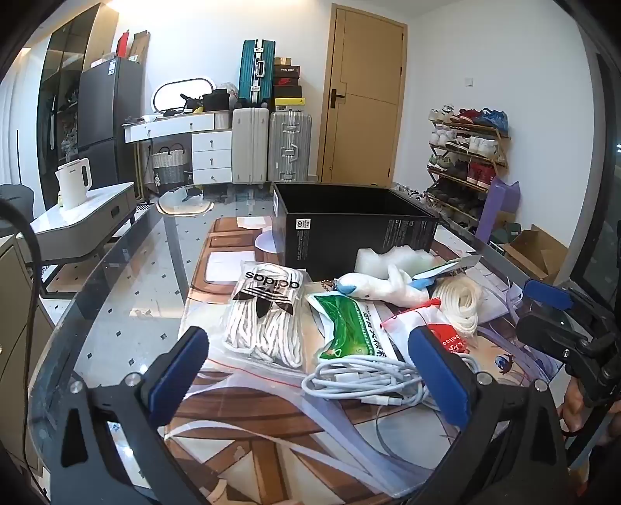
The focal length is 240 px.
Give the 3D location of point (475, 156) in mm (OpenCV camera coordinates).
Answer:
(1113, -683, 1206)

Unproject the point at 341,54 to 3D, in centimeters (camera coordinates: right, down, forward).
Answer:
(33.4, -210.7, 178.4)

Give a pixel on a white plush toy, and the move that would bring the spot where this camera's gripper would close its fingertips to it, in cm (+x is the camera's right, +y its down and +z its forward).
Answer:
(380,287), offset (6.4, -0.8, 7.6)

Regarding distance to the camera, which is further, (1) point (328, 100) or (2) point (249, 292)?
(1) point (328, 100)

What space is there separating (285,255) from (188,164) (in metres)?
2.033

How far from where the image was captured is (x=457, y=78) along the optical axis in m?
1.341

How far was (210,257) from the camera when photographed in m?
0.270

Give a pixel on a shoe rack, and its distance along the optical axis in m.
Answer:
(465,155), 1.347 m

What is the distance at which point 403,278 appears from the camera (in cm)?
21.4

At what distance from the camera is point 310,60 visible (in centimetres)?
178.1

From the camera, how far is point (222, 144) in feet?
5.585

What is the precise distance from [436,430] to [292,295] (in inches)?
5.87

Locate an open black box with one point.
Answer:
(349, 225)

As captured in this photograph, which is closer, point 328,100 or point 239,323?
point 239,323

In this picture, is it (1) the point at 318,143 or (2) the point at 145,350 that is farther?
(1) the point at 318,143

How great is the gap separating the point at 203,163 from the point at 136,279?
1854 millimetres

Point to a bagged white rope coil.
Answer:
(462, 302)

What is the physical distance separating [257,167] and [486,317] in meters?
1.950

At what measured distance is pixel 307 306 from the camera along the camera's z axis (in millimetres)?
213

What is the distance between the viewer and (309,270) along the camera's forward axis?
0.237m

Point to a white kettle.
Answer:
(73, 186)

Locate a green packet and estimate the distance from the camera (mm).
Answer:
(349, 326), 173 mm

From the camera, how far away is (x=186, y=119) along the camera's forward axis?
149.5 cm
